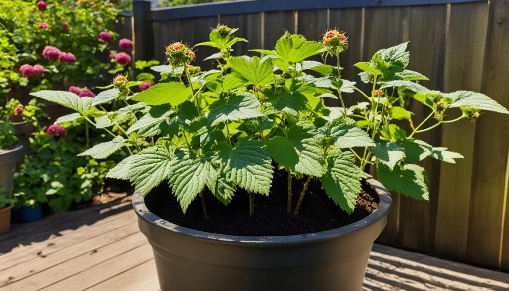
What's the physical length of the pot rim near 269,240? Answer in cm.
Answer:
41 cm
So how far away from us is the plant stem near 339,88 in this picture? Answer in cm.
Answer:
134 cm
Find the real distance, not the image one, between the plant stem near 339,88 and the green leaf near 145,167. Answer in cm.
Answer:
39 cm
